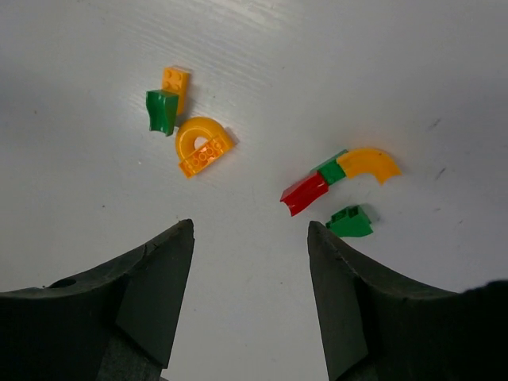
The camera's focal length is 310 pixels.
Tell me which way, left or right, the TCP should go for the small green brick at (161, 102).
Answer: Left.
How far away from the viewer does the small green brick at (161, 102) sit?
Answer: 22.2 centimeters.
